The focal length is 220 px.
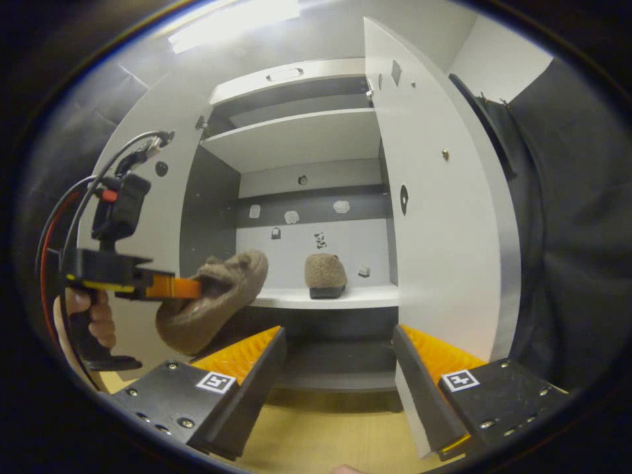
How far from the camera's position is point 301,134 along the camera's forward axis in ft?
1.657

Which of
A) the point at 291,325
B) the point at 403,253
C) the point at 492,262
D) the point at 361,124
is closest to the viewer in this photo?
the point at 492,262

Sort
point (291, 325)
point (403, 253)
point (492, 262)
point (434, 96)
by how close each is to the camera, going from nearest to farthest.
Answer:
point (492, 262) → point (434, 96) → point (403, 253) → point (291, 325)

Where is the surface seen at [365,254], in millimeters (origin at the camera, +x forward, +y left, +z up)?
(590, -140, -57)

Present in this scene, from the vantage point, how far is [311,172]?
666mm

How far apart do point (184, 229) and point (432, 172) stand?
1.693ft

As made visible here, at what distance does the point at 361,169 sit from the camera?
24.84 inches

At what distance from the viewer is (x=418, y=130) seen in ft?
0.518

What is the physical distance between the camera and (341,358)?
416 millimetres

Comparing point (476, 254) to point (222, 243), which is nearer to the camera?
point (476, 254)

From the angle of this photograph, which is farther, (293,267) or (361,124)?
(293,267)

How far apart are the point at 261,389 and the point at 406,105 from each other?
0.295m

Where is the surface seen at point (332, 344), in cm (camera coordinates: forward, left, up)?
(50.3, -3.8, -33.1)

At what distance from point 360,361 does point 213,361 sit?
16.24 inches

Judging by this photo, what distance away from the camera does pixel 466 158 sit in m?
0.090

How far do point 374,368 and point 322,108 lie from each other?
0.821m

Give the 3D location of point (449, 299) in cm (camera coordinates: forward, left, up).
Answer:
(12.5, -9.6, -5.2)

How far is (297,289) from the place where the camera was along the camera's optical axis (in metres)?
0.516

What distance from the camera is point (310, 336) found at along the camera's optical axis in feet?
1.832

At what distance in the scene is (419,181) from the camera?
18.3 cm

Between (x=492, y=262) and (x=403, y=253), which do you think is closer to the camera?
(x=492, y=262)

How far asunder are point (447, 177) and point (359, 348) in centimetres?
50.6

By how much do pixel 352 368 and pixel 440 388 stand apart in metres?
0.391
